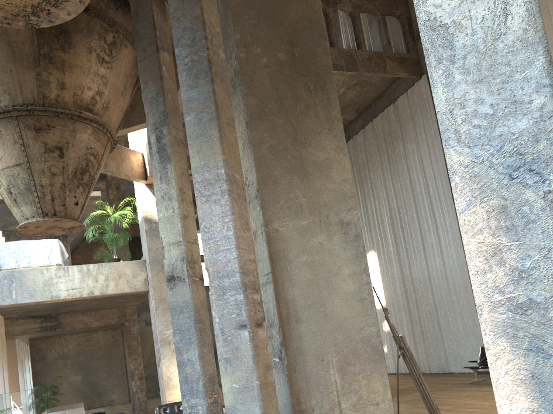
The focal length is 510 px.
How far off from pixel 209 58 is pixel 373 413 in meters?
3.58

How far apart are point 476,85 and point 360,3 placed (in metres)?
15.4

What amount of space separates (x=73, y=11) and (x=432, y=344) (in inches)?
573

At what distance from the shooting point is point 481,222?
1.48 m

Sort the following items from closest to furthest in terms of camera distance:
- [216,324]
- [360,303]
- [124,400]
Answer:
1. [216,324]
2. [360,303]
3. [124,400]

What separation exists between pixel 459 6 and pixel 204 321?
15.5 ft

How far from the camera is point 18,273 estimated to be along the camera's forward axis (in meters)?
10.7

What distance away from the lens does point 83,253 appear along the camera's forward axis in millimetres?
26648

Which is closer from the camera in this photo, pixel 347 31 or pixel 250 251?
pixel 250 251

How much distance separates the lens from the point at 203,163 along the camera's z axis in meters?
4.29

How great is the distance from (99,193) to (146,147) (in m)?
2.88

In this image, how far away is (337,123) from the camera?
5695mm

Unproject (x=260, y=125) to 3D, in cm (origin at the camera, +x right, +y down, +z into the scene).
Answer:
(-16, -81, 534)

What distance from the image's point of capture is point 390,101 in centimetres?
1746

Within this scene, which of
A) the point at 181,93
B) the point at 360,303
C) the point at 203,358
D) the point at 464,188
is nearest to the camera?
the point at 464,188

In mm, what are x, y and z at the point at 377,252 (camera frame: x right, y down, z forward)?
(3539, 1603, 17928)

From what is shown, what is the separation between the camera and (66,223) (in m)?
6.86

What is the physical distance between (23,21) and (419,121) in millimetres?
14005

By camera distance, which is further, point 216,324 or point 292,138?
point 292,138

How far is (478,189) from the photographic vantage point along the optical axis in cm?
150

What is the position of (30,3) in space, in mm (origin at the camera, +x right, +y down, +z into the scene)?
(-1335, -1094, 2986)

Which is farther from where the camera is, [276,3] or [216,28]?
[276,3]

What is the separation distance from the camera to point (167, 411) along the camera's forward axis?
913 centimetres
